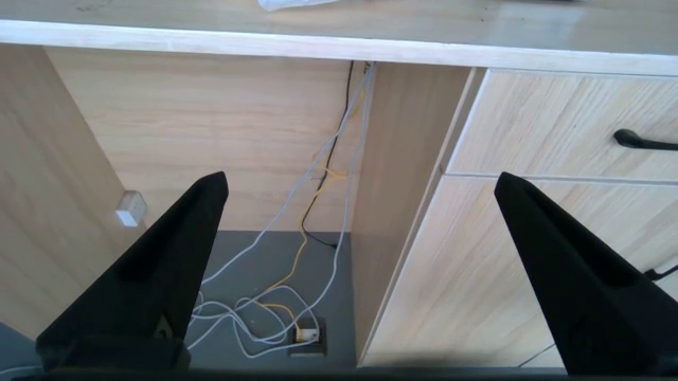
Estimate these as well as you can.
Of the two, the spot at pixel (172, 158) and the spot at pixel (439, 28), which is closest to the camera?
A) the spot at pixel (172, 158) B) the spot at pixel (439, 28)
B)
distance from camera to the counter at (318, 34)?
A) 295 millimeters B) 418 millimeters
A)
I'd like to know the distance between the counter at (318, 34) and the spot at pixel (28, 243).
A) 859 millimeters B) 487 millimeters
A)
